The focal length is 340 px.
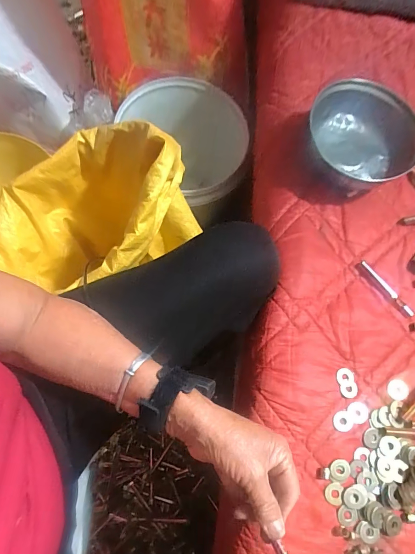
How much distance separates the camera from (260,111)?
575mm

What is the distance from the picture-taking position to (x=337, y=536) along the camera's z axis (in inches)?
12.22

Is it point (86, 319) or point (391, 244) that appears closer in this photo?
point (86, 319)

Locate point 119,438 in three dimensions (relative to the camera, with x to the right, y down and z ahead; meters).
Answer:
(-0.174, 0.323, 0.613)

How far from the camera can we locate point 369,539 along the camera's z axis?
0.312 metres

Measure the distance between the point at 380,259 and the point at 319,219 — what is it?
0.093 meters

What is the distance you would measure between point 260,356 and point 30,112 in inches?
31.63

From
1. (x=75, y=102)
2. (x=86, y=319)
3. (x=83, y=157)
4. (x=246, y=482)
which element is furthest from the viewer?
(x=75, y=102)

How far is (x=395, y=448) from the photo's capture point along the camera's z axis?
1.154 feet

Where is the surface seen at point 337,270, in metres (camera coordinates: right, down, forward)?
(0.161, -0.001, 0.438)

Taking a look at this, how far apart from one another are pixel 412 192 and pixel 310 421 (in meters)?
0.335

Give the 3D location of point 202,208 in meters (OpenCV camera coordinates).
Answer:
(-0.012, -0.123, 0.720)

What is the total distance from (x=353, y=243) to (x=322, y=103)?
180 millimetres

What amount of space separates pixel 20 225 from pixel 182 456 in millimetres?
501

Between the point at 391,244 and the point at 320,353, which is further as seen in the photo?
the point at 391,244

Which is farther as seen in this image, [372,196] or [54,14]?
[54,14]

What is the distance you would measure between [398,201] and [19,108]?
82.9 cm

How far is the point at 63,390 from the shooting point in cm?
38.5

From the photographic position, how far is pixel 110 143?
0.544m

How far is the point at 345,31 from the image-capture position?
619mm

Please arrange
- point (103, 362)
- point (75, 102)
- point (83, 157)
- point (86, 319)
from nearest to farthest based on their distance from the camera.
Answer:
point (103, 362), point (86, 319), point (83, 157), point (75, 102)

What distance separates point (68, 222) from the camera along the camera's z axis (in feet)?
2.099

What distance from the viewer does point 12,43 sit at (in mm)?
788
